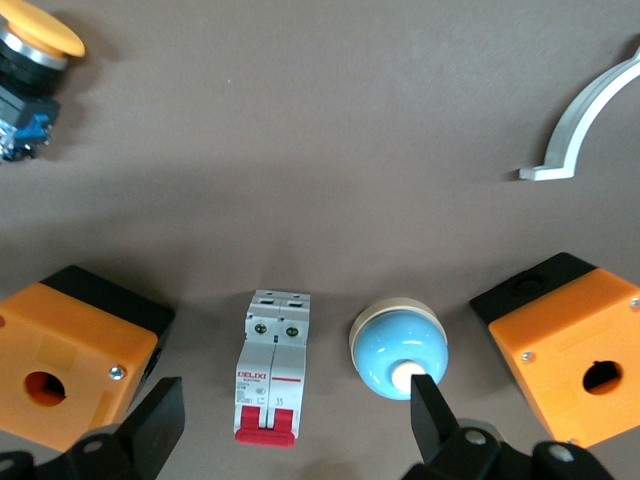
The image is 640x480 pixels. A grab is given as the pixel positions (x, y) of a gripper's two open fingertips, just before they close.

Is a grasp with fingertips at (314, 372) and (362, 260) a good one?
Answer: No

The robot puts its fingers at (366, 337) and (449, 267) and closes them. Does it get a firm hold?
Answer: No

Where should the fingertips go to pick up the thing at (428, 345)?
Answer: [[379, 297], [415, 383]]

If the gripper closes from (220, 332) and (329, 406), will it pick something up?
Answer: Yes

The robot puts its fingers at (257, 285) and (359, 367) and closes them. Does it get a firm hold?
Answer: No

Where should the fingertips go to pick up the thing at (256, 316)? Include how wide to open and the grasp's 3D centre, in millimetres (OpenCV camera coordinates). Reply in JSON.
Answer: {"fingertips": [[225, 362], [323, 369]], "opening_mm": 57, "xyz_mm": [-28, 72, 223]}

